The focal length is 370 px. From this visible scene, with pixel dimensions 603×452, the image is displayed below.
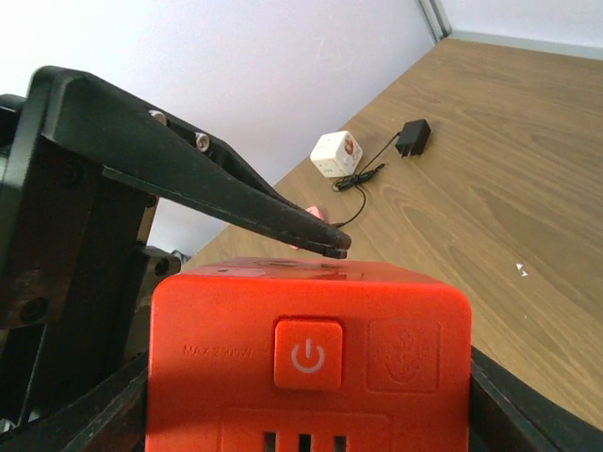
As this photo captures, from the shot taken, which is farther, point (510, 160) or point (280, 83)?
point (280, 83)

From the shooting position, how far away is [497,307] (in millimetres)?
346

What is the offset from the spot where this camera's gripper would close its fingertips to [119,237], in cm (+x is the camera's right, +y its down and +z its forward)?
(-6.5, -2.9, 3.2)

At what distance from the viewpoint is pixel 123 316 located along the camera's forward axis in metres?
0.135

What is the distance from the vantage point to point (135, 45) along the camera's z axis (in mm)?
602

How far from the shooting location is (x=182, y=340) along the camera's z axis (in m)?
0.068

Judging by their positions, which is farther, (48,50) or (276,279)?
(48,50)

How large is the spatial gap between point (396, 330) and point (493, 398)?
1.9cm

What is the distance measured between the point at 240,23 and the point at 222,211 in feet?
2.126

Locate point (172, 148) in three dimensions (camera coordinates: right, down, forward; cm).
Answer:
(-3.2, -1.9, 9.0)

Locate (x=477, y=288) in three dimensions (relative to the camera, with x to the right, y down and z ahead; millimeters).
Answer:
(175, 61, 367)

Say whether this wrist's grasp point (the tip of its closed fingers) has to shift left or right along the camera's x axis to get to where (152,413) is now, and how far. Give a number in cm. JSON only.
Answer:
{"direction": "left", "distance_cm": 2.9}

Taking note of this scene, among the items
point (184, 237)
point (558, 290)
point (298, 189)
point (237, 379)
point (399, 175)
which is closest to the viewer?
point (237, 379)

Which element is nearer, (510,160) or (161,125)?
(161,125)

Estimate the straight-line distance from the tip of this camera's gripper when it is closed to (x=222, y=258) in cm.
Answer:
62.2

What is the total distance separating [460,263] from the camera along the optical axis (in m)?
0.396

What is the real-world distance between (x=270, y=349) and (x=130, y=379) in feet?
0.096

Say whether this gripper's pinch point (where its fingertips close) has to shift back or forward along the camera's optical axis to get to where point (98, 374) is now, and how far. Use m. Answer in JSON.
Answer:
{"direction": "forward", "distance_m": 0.036}

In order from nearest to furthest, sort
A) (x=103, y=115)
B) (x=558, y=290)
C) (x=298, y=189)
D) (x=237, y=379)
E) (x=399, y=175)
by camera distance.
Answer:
(x=237, y=379), (x=103, y=115), (x=558, y=290), (x=399, y=175), (x=298, y=189)

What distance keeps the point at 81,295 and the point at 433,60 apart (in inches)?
27.96

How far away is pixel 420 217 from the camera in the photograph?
466mm

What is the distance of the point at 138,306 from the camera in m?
0.136

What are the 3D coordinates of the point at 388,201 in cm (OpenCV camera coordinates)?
(12.0, -3.6, 51.9)

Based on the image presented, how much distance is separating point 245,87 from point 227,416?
0.693 m

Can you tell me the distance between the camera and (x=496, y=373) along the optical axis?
2.63 inches

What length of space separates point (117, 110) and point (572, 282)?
0.371 metres

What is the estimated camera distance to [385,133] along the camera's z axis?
0.623 meters
